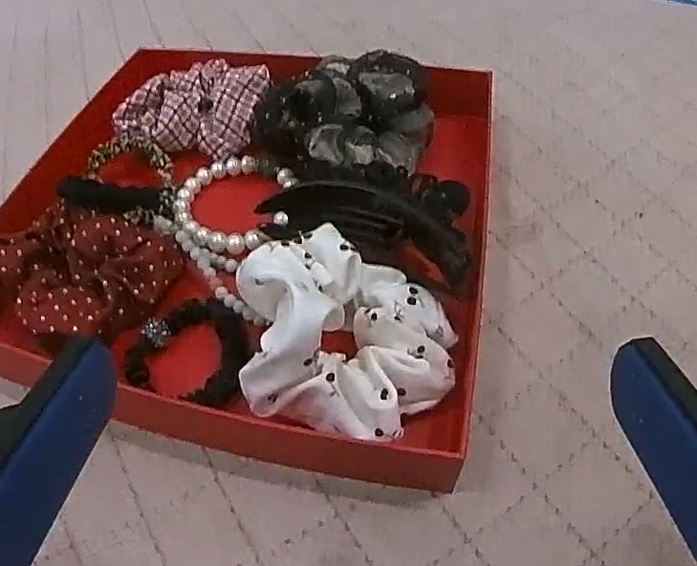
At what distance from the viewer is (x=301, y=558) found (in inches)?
7.62

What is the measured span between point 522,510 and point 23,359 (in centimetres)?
19.6

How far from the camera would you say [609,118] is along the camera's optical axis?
339 mm

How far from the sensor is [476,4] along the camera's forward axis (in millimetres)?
441

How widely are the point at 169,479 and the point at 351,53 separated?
0.31 m

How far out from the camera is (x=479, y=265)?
231 millimetres

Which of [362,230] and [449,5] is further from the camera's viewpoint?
[449,5]

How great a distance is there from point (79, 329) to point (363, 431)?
4.58 inches

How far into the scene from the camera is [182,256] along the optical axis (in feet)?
0.87

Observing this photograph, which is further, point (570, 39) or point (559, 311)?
point (570, 39)

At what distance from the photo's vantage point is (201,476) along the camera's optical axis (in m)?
0.21

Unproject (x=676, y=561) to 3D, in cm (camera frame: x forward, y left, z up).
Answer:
(17.6, -11.7, -10.9)

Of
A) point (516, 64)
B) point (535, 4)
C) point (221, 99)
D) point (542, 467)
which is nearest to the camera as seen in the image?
point (542, 467)

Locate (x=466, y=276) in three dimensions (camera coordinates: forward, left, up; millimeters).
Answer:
(230, -46, 2)

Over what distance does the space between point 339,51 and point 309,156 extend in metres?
0.16

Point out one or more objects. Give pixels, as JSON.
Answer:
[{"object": "red tray", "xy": [471, 143]}]

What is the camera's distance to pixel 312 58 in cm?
33.4

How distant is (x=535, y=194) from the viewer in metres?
0.30
